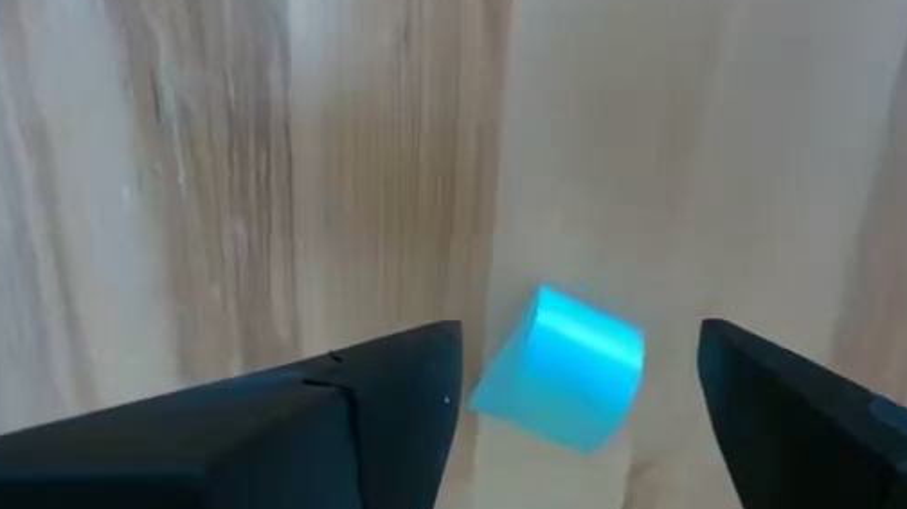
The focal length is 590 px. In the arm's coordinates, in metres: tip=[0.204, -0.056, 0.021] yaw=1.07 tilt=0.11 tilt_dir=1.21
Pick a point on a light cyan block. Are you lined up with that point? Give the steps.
Light cyan block: pixel (560, 373)
Spot straight below the gripper: (559, 292)
Error right in the picture ≈ -0.001 m
Error up in the picture ≈ -0.015 m
Picture right, in the arm's axes = (cos(yaw), sin(yaw)) = (cos(1.07), sin(1.07)) = (0.480, 0.877)
Picture up, in the arm's axes = (-sin(yaw), cos(yaw)) = (-0.877, 0.480)
Move = error right · picture right + error up · picture up = -0.001 · (0.480, 0.877) + (-0.015) · (-0.877, 0.480) = (0.013, -0.008) m
Target = tip + move = (0.204, -0.056) + (0.013, -0.008) = (0.217, -0.064) m
Length of the move = √(0.013² + (-0.008)²) = 0.015 m
Lined up (within 0.02 m)? 0.015 < 0.02, so yes
